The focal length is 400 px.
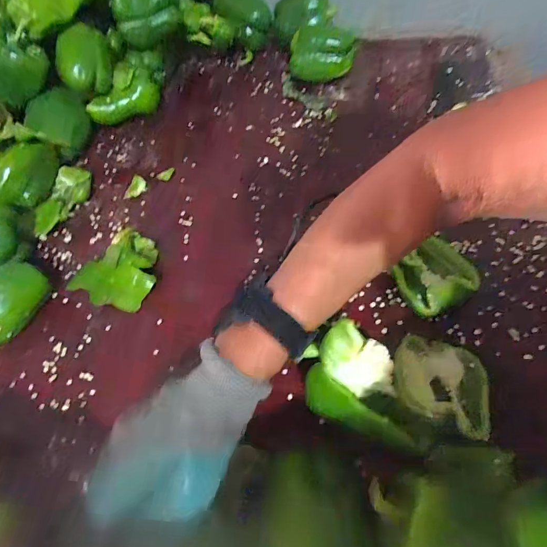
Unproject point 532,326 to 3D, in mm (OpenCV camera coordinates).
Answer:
(242, 50, 376)

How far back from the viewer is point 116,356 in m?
0.398

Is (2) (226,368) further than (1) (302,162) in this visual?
No

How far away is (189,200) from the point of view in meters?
0.503

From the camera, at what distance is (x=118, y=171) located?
54.7cm

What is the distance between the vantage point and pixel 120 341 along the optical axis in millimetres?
405

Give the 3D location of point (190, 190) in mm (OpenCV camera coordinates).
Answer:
(-107, -106, 514)

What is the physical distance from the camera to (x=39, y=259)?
470mm

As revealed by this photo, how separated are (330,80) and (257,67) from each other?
0.127m

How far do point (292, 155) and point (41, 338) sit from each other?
36.8 cm

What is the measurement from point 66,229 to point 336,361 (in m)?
0.376

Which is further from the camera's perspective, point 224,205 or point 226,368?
point 224,205

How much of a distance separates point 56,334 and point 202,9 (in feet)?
1.625

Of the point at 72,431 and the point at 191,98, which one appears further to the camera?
the point at 191,98

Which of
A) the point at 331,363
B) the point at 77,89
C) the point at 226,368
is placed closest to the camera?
the point at 226,368

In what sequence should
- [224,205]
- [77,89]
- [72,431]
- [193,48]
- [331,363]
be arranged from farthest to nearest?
[193,48], [77,89], [224,205], [72,431], [331,363]

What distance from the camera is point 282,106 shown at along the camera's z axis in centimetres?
59.7

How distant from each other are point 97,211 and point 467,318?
1.447ft

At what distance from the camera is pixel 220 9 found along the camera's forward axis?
66.8cm

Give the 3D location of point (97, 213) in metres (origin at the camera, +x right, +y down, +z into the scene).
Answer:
(-0.221, -0.075, 0.503)

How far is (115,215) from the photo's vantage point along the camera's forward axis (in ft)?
1.632

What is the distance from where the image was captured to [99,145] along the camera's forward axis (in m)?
0.569

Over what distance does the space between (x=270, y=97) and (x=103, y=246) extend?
0.328 metres
